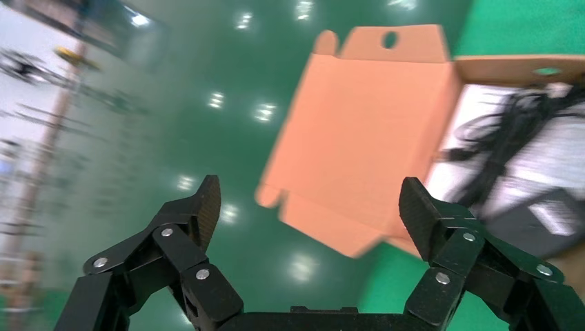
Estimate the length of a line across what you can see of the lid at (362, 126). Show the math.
Actual size ≈ 31.6 cm
Opposite edges: (331, 246), (388, 27)
Apparent size = √((388 - 331)² + (246 - 27)²) = 226 px
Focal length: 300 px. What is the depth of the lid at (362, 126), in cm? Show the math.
Distance from the camera = focal length · actual size / apparent size = 300 · 31.6 / 226 = 41.9 cm
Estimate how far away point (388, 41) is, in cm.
41.5
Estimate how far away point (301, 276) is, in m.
0.467
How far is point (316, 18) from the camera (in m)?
0.571
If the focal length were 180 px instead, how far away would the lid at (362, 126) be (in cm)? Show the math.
Distance from the camera = focal length · actual size / apparent size = 180 · 31.6 / 226 = 25.2 cm
